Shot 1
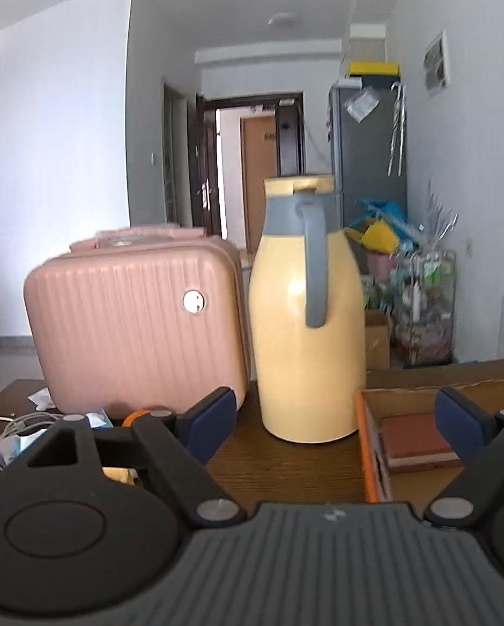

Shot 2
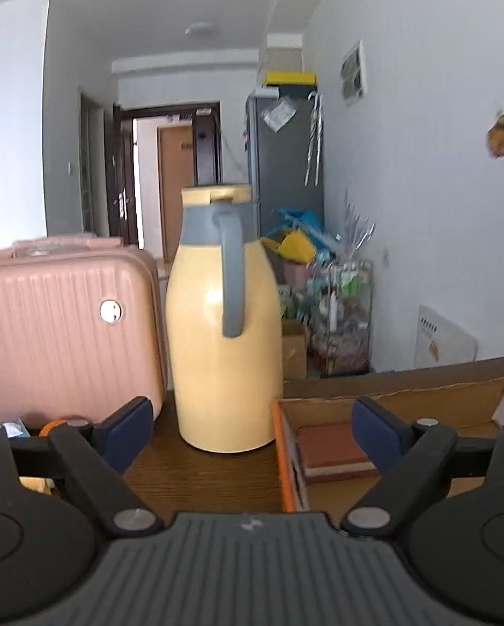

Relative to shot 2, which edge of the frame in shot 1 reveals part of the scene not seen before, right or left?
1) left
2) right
1
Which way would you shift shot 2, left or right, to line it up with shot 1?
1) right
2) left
1
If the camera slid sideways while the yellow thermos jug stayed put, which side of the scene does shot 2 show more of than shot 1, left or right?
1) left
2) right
2
